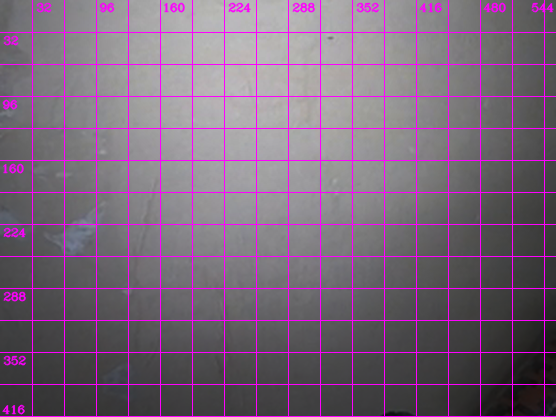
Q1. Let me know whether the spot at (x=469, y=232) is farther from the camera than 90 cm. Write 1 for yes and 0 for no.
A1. 0

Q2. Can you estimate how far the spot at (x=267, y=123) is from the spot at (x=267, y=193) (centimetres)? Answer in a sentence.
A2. Taking depth into account, the spot at (x=267, y=193) and the spot at (x=267, y=123) are 3.4 cm apart.

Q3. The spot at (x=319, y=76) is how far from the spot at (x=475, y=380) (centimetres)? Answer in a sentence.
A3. distance from the spot at (x=475, y=380) to the spot at (x=319, y=76) is roughly 16.6 cm

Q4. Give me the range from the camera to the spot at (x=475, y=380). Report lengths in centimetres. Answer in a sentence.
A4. From the lens, the spot at (x=475, y=380) is about 39.7 cm away.

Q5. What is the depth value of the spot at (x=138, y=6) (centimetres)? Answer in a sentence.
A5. From the lens, the spot at (x=138, y=6) is about 38.0 cm away.

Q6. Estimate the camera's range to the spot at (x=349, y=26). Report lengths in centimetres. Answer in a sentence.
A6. Seen from the camera, the spot at (x=349, y=26) lies at a depth of 40.4 cm.

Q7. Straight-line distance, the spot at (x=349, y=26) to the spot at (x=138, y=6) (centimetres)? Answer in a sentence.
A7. The Euclidean distance from the spot at (x=349, y=26) to the spot at (x=138, y=6) measures 10.2 cm.

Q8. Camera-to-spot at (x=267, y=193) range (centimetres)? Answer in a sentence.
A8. As far as I can tell, the spot at (x=267, y=193) is 38.3 cm from the camera.

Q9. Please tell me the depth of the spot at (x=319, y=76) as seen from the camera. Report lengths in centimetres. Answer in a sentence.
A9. The spot at (x=319, y=76) has a depth from the camera of 39.7 cm.

